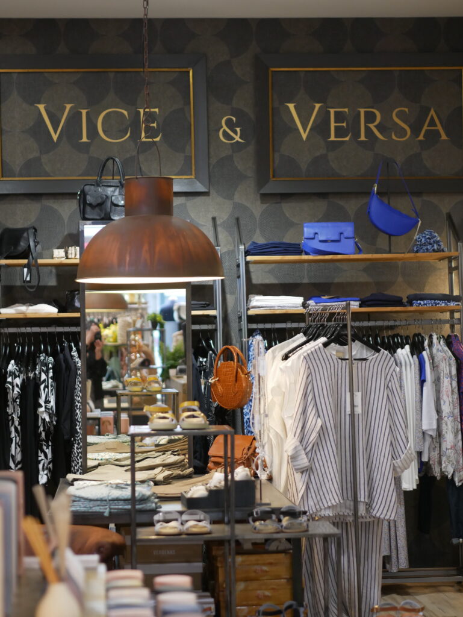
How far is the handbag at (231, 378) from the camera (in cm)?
790.0
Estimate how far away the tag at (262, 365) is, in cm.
695.0
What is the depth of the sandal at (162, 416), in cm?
597.0
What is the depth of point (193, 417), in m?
5.928
